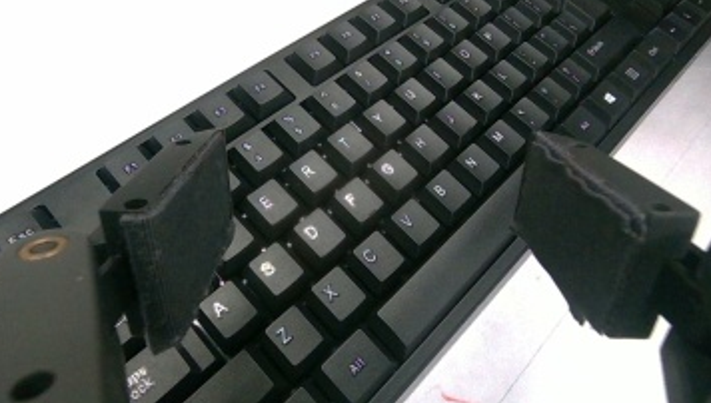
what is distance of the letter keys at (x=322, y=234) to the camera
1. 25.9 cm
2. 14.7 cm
2

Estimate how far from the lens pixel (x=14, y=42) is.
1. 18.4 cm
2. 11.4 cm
1

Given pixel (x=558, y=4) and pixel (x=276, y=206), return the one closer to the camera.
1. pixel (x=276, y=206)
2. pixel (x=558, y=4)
1

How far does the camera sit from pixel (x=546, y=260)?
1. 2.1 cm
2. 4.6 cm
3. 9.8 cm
3

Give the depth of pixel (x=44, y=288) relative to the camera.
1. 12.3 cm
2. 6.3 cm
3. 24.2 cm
2

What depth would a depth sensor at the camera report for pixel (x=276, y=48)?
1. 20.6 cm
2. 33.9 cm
1

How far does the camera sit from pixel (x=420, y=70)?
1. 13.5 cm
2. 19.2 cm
2

